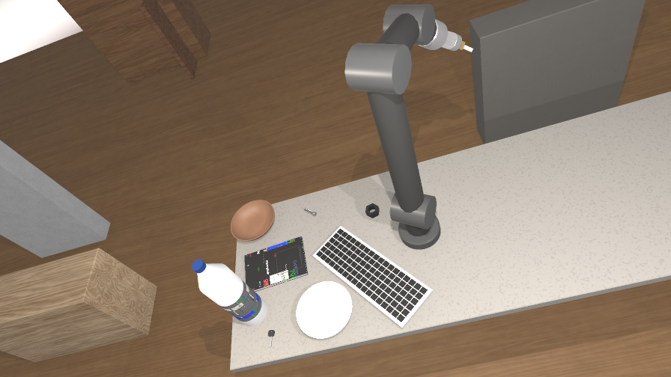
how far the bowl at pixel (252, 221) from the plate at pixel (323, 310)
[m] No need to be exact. 0.4 meters
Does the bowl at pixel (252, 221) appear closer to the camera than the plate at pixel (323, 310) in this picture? no
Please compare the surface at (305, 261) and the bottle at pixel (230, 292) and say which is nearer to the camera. the bottle at pixel (230, 292)
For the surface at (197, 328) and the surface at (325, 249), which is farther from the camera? the surface at (197, 328)
